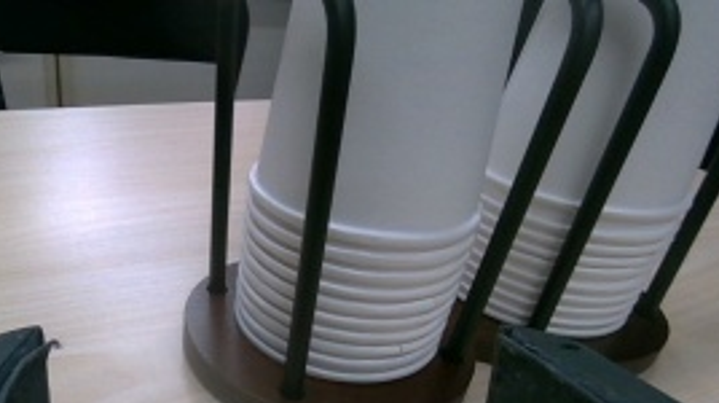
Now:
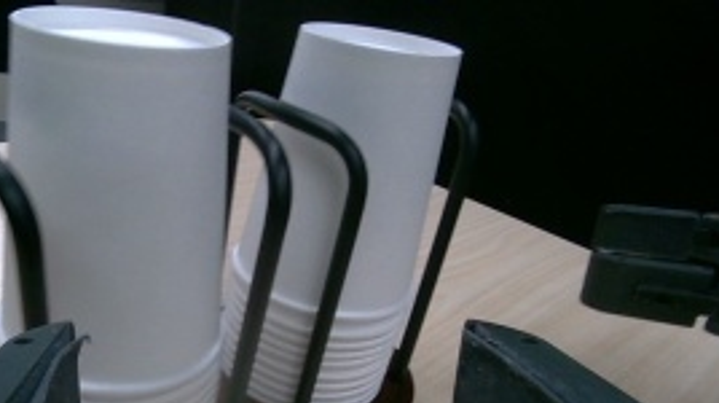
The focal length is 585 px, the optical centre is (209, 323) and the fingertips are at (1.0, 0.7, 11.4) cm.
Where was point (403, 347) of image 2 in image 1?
[661, 278]
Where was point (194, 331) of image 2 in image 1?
[457, 194]
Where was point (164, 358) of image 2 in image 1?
[426, 211]
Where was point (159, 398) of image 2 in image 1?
[418, 255]
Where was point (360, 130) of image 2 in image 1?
out of view
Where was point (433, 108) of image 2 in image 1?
out of view
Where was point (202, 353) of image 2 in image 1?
[464, 218]
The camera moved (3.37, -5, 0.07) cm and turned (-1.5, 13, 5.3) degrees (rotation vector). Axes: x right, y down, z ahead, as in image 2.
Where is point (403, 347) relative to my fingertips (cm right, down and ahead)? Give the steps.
Same point in image 1: (661, 278)
Lens distortion: small
Without the rotation = (661, 278) rotated by (1.5, -13, -5.3) degrees = (473, 239)
Shift in y = 239 - 347 = -108 px
Pixels from centre = 239 - 323 = -84 px
Depth = (focal length × move down - pixels from centre × move ahead) / shift = (585 × (-5) - (-84) × 0.07) / (-108) = (-2925 - (-5.88)) / (-108) = -2919.12 / (-108) = 27.0 cm
Right of the camera = (x - centre x) × depth / focal length = (403 - 209) × 27.0 / 585 = 9.0 cm
Down from the camera = (y - centre y) × depth / focal length = (347 - 323) × 27.0 / 585 = 1.1 cm
From the fingertips = (right, down, depth) - fingertips = (9.0, 1.1, 27.0) - (1.0, 0.7, 11.4) = (8.0, 0.4, 15.6) cm
Would the fingertips close on that exact spot? no
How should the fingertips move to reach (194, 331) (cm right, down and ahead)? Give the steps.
Same point in image 1: (457, 194)
Lens distortion: small
Without the rotation = (457, 194) rotated by (1.5, -13, -5.3) degrees = (301, 171)
Shift in y = 171 - 331 = -160 px
Pixels from centre = 171 - 323 = -152 px
Depth = (focal length × move down - pixels from centre × move ahead) / shift = (585 × (-5) - (-152) × 0.07) / (-160) = (-2925 - (-10.64)) / (-160) = -2914.36 / (-160) = 18.2 cm
Right of the camera = (x - centre x) × depth / focal length = (194 - 209) × 18.2 / 585 = -0.5 cm
Down from the camera = (y - centre y) × depth / focal length = (331 - 323) × 18.2 / 585 = 0.2 cm
From the fingertips = (right, down, depth) - fingertips = (-0.5, 0.2, 18.2) - (1.0, 0.7, 11.4) = (-1.5, -0.5, 6.8) cm
Would the fingertips close on that exact spot? no
